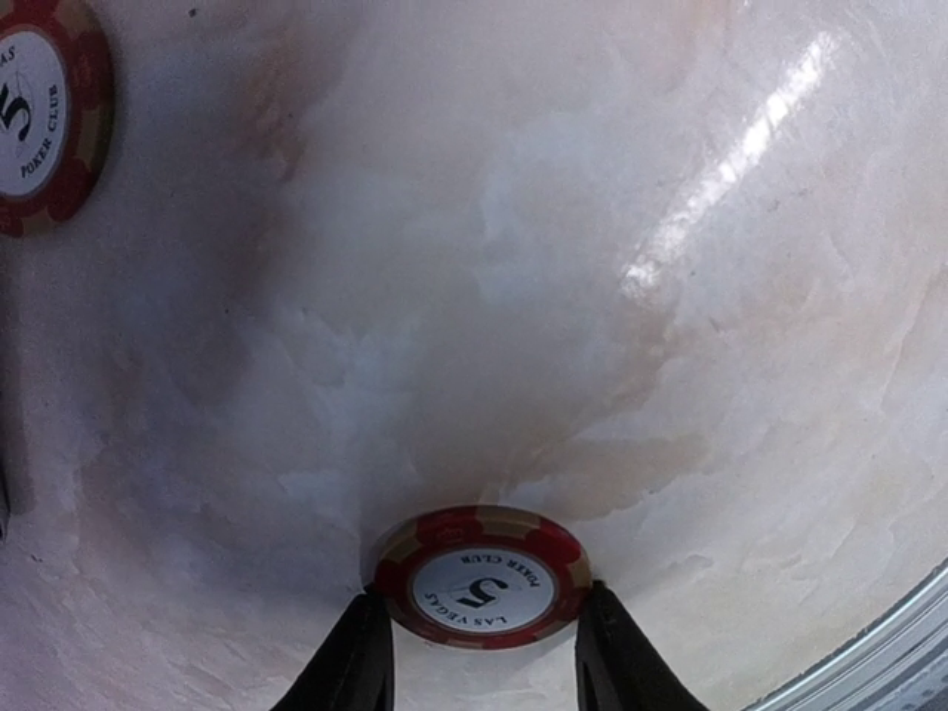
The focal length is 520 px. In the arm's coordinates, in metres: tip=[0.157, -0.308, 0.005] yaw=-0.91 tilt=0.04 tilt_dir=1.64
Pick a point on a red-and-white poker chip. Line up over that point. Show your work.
Red-and-white poker chip: pixel (468, 576)
Where the gripper would land: (481, 615)
Gap right in the image ~ -0.002 m
Gap up in the image ~ 0.013 m
Image right, in the arm's axes = (cos(yaw), sin(yaw)) = (cos(-0.91), sin(-0.91)) = (0.614, -0.790)
Image up, in the arm's axes = (-sin(yaw), cos(yaw)) = (0.790, 0.614)
Move = gap right * image right + gap up * image up = -0.002 * (0.614, -0.790) + 0.013 * (0.790, 0.614) = (0.009, 0.010) m
New position = tip + move = (0.157, -0.308) + (0.009, 0.010) = (0.166, -0.298) m
Distance to move = sqrt(0.009**2 + 0.010**2) = 0.013 m
Lined up before moving (within 0.02 m)? 0.013 < 0.02, so yes
